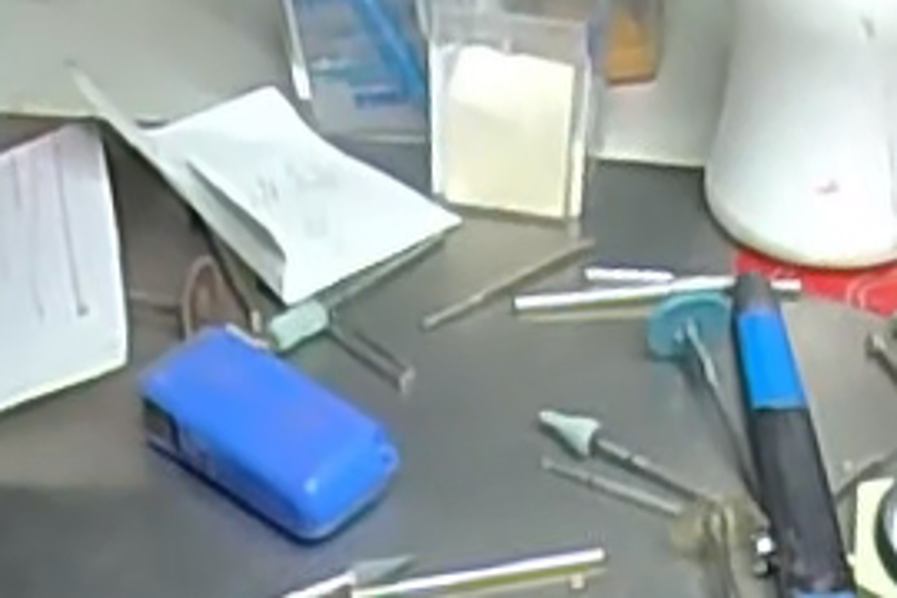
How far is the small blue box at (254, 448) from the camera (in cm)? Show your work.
Edges: (157, 359), (374, 505)
True size ≈ 4.6 cm
Size in pixels = √((374 − 157)² + (505 − 359)²) = 262 px
Focal length ≈ 1890 px
Depth = focal length × true size / size in pixels = 1890 × 4.6 / 262 = 33.2 cm
